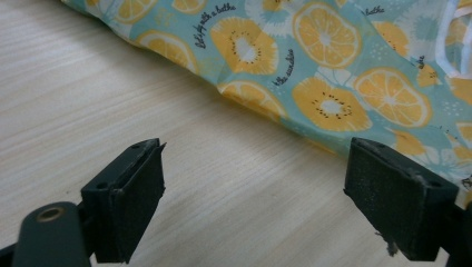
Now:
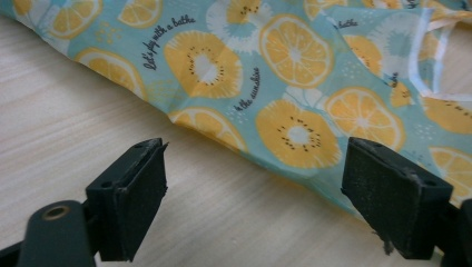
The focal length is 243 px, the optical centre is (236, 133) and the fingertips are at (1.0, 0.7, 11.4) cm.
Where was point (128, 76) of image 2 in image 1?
[182, 53]
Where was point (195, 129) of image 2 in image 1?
[240, 100]
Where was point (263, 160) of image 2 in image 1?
[301, 125]
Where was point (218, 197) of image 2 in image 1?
[259, 160]
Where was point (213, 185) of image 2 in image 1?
[253, 150]
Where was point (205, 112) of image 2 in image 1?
[248, 84]
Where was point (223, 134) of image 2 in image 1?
[265, 102]
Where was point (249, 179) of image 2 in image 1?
[286, 146]
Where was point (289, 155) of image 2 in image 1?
[324, 121]
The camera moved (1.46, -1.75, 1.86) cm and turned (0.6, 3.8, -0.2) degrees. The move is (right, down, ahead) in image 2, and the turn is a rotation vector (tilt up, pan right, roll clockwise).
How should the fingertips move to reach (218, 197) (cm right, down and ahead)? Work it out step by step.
Match in image 1: (259, 160)
Lens distortion: small
With the camera's turn undone = (259, 160) rotated by (-0.6, -3.8, 0.2) degrees = (243, 163)
Shift in y = 163 - 197 = -34 px
Pixels from centre = 163 - 133 = 30 px
Depth = (focal length * move down - pixels from centre * move ahead) / shift = (243 * (-1.75) - 30 * 1.86) / (-34) = (-425.25 - 55.8) / (-34) = -481.05 / (-34) = 14.1 cm
Right of the camera = (x - centre x) * depth / focal length = (218 - 236) * 14.1 / 243 = -1.0 cm
Down from the camera = (y - centre y) * depth / focal length = (197 - 133) * 14.1 / 243 = 3.7 cm
From the fingertips = (right, down, depth) - fingertips = (-1.0, 3.7, 14.1) - (1.0, 0.7, 11.4) = (-2.0, 3.0, 2.7) cm
Between the fingers? no
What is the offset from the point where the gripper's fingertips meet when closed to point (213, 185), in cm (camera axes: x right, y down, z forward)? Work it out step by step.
Match in image 1: (253, 150)
Lens distortion: small
With the camera's turn undone = (253, 150) rotated by (-0.6, -3.8, 0.2) degrees = (237, 153)
Shift in y = 153 - 185 = -32 px
Pixels from centre = 153 - 133 = 20 px
Depth = (focal length * move down - pixels from centre * move ahead) / shift = (243 * (-1.75) - 20 * 1.86) / (-32) = (-425.25 - 37.2) / (-32) = -462.45 / (-32) = 14.5 cm
Right of the camera = (x - centre x) * depth / focal length = (213 - 236) * 14.5 / 243 = -1.4 cm
Down from the camera = (y - centre y) * depth / focal length = (185 - 133) * 14.5 / 243 = 3.1 cm
From the fingertips = (right, down, depth) - fingertips = (-1.4, 3.1, 14.5) - (1.0, 0.7, 11.4) = (-2.4, 2.4, 3.1) cm
Between the fingers? no
